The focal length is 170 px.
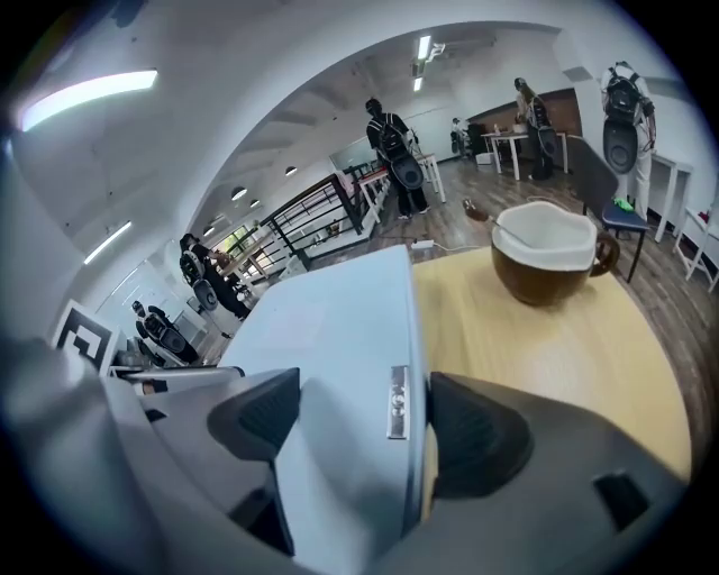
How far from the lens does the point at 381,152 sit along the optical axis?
5.983 ft

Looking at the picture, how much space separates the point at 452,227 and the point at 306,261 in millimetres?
2143

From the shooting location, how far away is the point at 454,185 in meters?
2.908

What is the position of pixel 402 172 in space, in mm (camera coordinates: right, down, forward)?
(536, -1501, 1879)

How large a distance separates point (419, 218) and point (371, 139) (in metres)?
1.287

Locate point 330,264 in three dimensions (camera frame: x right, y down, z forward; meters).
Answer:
(-0.428, -0.359, 2.382)

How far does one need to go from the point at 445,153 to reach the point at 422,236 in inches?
257.19

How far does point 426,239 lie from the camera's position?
5.856 ft

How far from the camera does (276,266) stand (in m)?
3.297

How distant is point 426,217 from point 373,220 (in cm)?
93.2

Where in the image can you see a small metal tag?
(399, 401)

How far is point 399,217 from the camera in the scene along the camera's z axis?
103.09 inches

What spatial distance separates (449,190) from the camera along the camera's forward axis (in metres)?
2.771

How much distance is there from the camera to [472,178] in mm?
2903

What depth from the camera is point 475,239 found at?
1.410 meters
